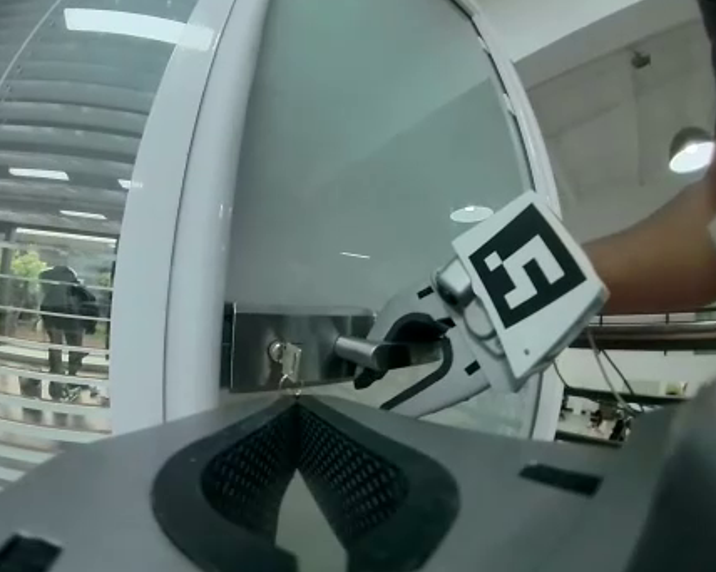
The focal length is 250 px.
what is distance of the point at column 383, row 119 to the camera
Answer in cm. Approx. 31.8 cm.
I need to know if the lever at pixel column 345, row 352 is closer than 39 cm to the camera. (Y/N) Y.
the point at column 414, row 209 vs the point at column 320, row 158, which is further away The point at column 414, row 209.
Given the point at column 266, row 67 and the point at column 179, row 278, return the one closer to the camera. The point at column 179, row 278.
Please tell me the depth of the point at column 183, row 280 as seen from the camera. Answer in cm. Approx. 12.0 cm.
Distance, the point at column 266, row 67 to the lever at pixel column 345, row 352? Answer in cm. Approx. 30.2 cm.
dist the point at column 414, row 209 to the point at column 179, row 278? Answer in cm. Approx. 30.2 cm.
